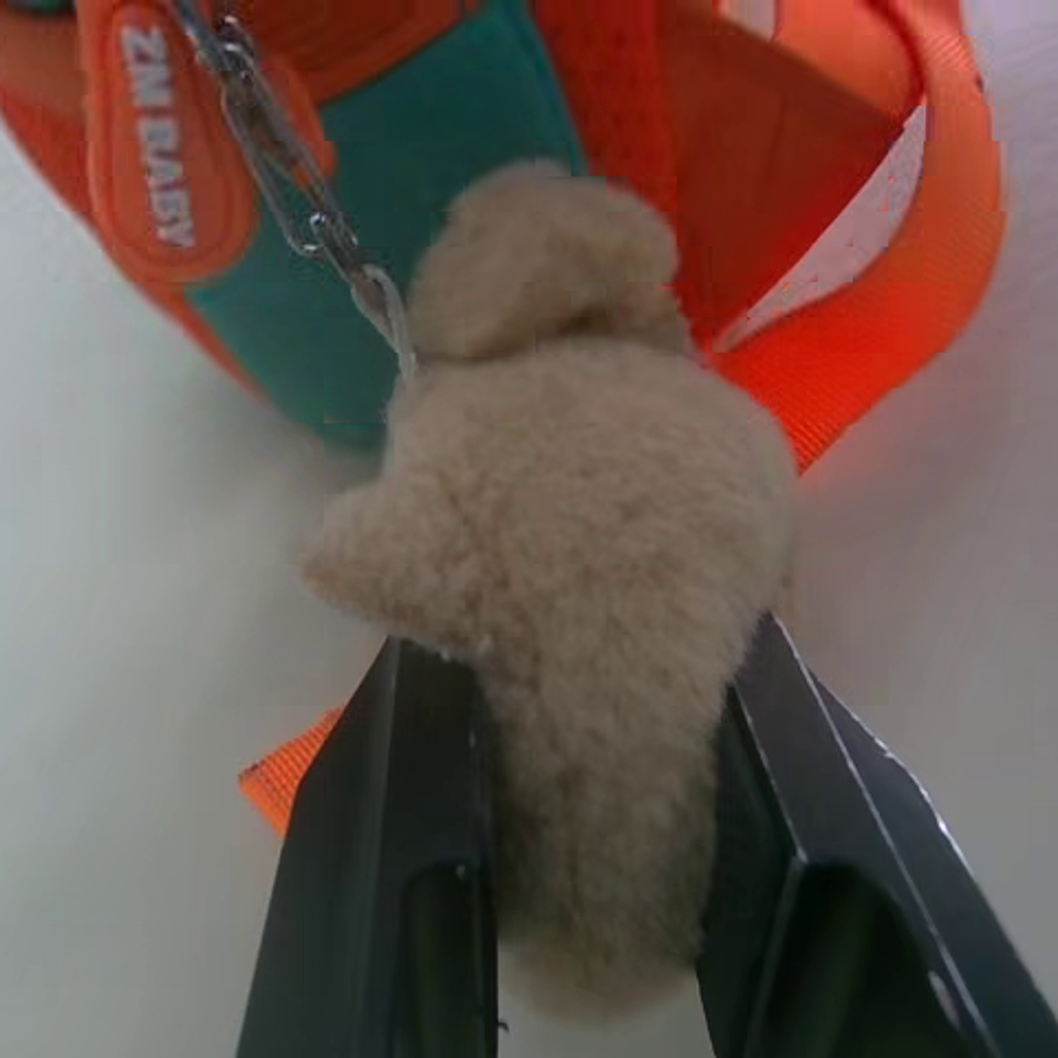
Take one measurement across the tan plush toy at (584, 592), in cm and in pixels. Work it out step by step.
Physical size ≈ 3.6 cm
Opposite edges: (319, 527), (751, 634)
Apparent size = √((751 - 319)² + (634 - 527)²) = 445 px
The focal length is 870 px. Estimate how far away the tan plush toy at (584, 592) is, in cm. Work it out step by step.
Distance = focal length · physical size / apparent size = 870 · 3.6 / 445 = 7.0 cm
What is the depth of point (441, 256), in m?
0.09
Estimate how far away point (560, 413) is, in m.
0.07
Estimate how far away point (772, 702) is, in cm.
6.4
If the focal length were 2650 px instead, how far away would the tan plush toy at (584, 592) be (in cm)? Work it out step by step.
Distance = focal length · physical size / apparent size = 2650 · 3.6 / 445 = 21.4 cm
